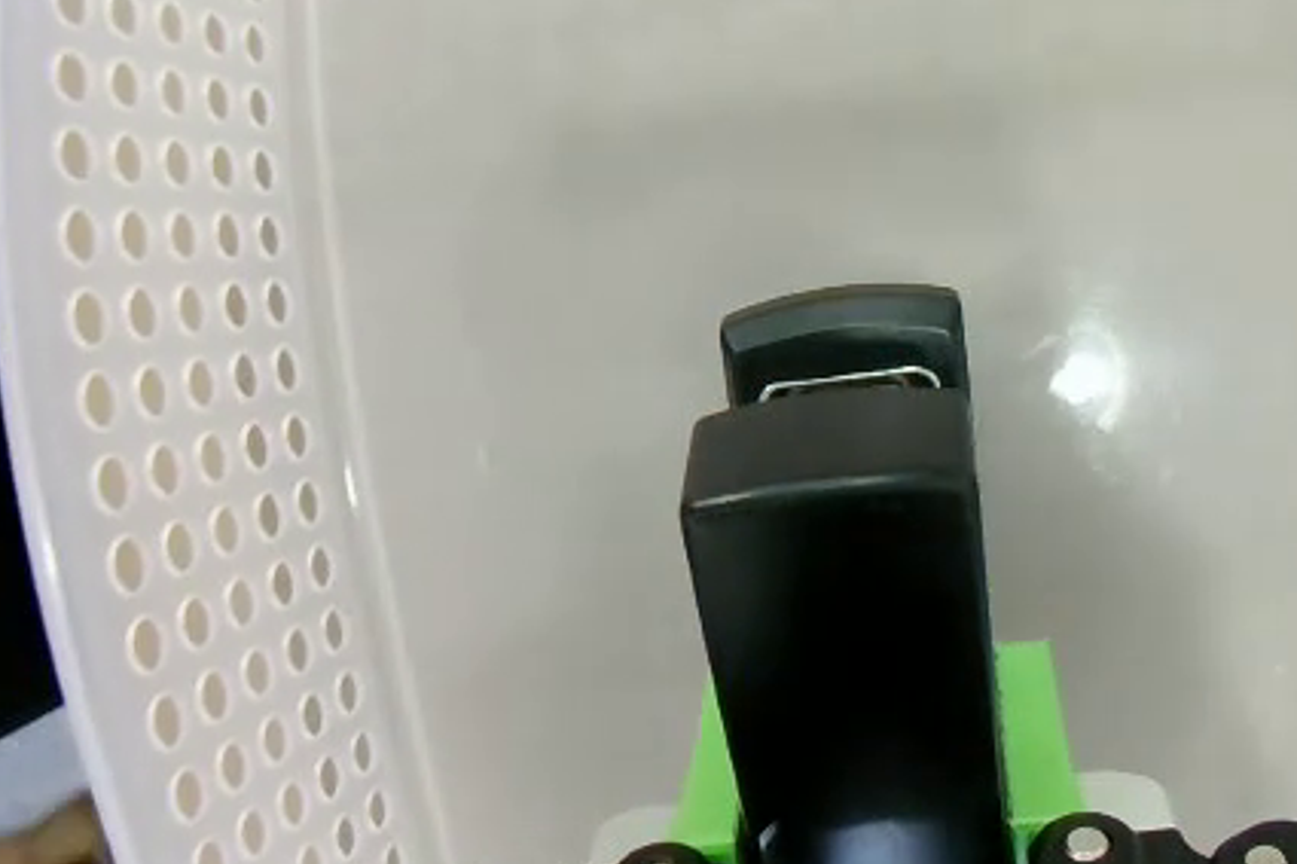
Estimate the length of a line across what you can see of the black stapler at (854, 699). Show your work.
True size ≈ 2.6 cm
Endpoints: (722, 713), (995, 686)
Apparent size = √((995 - 722)² + (713 - 686)²) = 274 px
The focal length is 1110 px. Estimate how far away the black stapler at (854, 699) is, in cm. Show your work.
Distance = focal length × true size / apparent size = 1110 × 2.6 / 274 = 10.5 cm
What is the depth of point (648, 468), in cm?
19.0
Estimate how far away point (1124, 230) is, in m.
0.177
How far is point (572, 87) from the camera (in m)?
0.183
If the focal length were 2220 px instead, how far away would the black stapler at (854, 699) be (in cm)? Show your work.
Distance = focal length × true size / apparent size = 2220 × 2.6 / 274 = 21.1 cm
